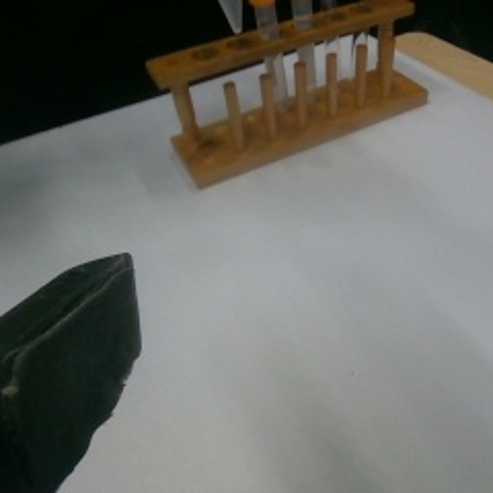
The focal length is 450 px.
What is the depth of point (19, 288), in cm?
30.7
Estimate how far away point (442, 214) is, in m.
0.332
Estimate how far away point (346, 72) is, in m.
0.492
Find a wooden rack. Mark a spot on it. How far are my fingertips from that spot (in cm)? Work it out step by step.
Where the fingertips would meet: at (344, 272), depth ≈ 11.2 cm
Wooden rack: at (224, 148), depth ≈ 38.4 cm
Ahead = object depth − fingertip depth = 38.4 − 11.2 = 27.2 cm
Right of the fingertips ≈ -8.2 cm
Down from the fingertips ≈ -9.0 cm
Distance = √(ahead² + right² + down²) = √(27.2² + (-8.2)² + (-9.0)²) = 29.8 cm
